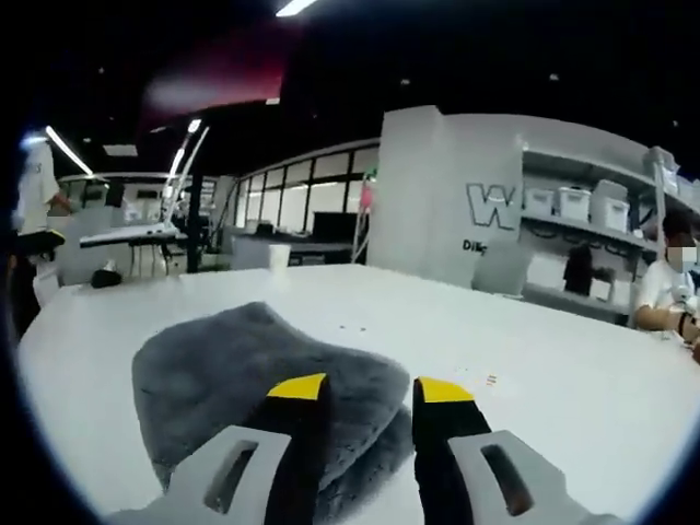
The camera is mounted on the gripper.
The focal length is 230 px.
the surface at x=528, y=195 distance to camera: 150 cm
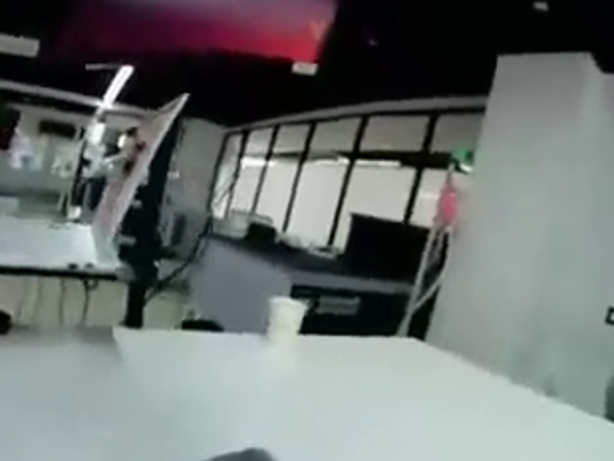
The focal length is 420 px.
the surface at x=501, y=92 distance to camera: 290 cm
